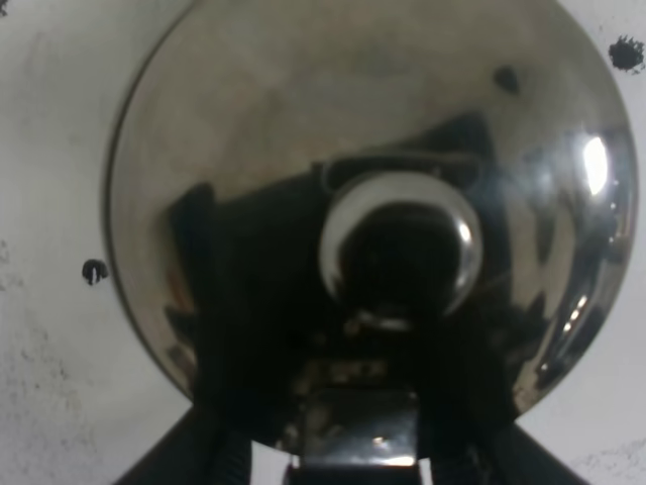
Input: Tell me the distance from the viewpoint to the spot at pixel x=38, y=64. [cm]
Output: About 17.0 centimetres
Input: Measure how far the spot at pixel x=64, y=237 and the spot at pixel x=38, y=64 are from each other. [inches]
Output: About 1.9 inches
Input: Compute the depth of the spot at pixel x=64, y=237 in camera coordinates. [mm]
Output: About 180 millimetres
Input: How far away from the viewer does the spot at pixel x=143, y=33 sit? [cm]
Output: About 16.9 centimetres
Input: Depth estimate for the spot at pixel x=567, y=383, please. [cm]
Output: About 19.9 centimetres
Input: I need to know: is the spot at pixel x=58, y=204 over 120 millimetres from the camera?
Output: Yes
